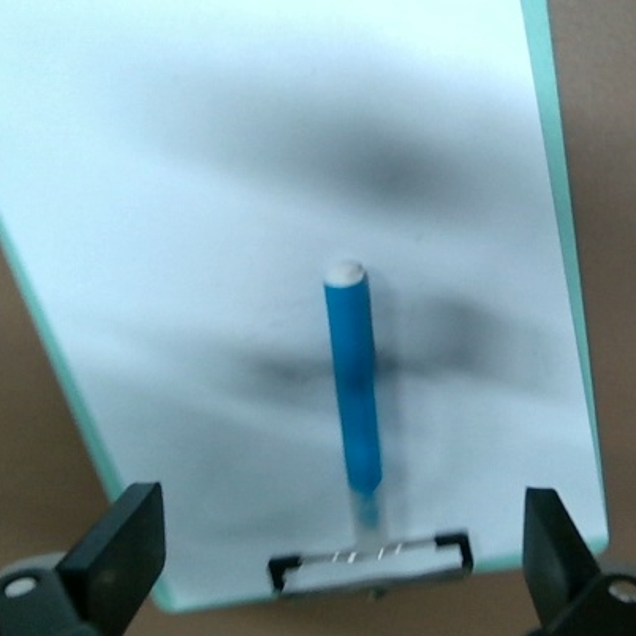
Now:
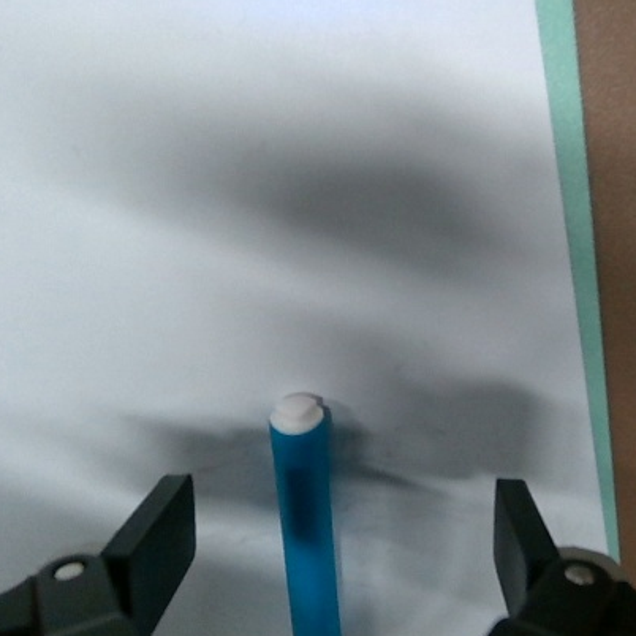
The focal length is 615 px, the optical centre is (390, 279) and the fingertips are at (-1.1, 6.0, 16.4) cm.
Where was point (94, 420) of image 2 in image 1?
[177, 315]
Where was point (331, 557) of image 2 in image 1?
[373, 407]
